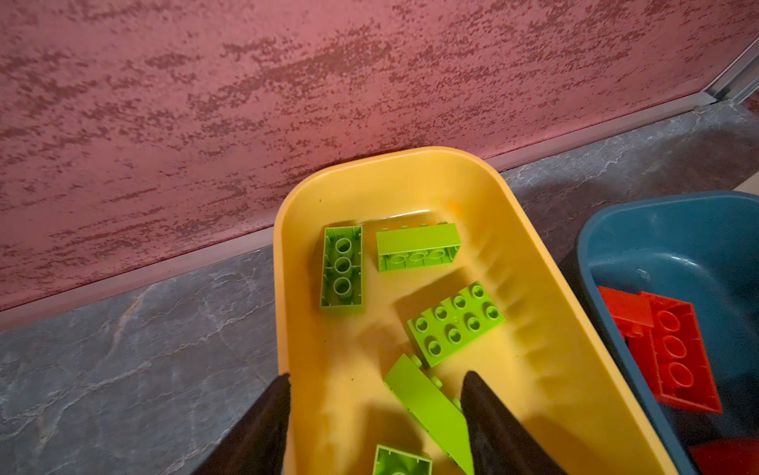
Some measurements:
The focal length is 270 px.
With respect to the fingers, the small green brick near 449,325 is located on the right.
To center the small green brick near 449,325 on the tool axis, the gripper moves 0.052 meters to the right and 0.047 meters down.
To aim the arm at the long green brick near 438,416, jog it 0.036 meters to the right and 0.063 meters down.
